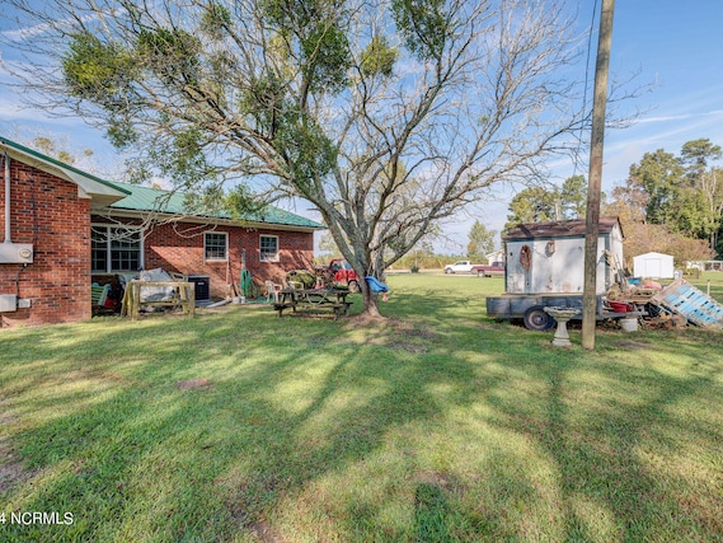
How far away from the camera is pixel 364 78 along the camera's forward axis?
7.60 m

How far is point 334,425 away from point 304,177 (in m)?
5.34

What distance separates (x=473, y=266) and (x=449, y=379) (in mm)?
42204

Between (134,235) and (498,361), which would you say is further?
(134,235)

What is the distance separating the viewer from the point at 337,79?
739 cm

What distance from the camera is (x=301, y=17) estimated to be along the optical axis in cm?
655

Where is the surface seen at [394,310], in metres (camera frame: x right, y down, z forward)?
(1.08, 1.29, 11.48)

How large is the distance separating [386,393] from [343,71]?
21.2 feet

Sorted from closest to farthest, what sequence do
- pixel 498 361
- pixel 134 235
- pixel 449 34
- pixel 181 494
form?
pixel 181 494 < pixel 498 361 < pixel 449 34 < pixel 134 235

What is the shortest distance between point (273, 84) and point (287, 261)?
10.4 meters

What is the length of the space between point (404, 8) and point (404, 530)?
24.1 feet

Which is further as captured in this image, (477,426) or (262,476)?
(477,426)

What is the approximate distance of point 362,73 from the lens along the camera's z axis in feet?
24.8

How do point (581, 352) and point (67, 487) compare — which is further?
point (581, 352)

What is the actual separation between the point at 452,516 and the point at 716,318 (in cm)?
1018

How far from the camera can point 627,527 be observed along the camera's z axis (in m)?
2.06

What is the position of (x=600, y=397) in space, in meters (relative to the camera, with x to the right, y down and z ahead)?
(2.80, 1.48, 4.10)

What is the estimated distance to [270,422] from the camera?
11.0ft

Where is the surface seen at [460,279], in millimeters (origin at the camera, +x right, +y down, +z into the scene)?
(9368, 741, 33130)

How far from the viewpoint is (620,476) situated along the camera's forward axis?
8.36 ft

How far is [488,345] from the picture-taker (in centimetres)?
675

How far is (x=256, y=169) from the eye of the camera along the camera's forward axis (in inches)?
317

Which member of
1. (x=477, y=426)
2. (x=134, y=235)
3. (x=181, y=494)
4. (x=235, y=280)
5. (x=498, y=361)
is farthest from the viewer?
(x=235, y=280)
